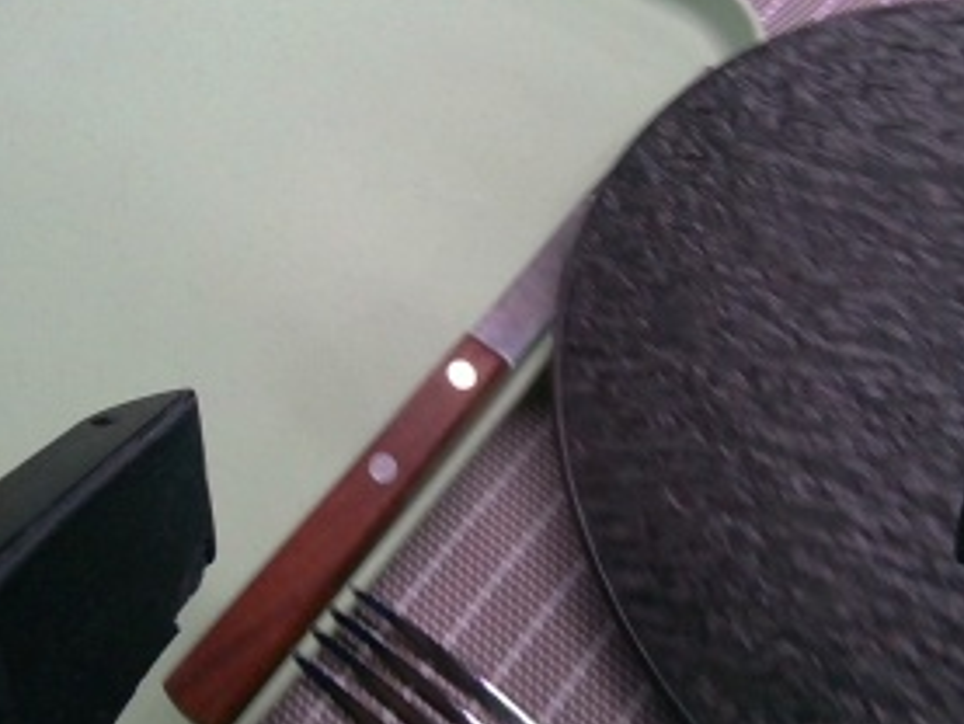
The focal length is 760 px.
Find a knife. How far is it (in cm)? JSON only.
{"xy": [227, 666], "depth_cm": 15.1}
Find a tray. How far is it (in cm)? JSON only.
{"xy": [161, 168], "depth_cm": 21.3}
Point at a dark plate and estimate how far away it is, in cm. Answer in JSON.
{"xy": [920, 221], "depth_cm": 18.3}
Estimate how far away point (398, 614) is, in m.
0.160
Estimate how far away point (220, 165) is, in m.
0.213
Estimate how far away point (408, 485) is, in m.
0.165
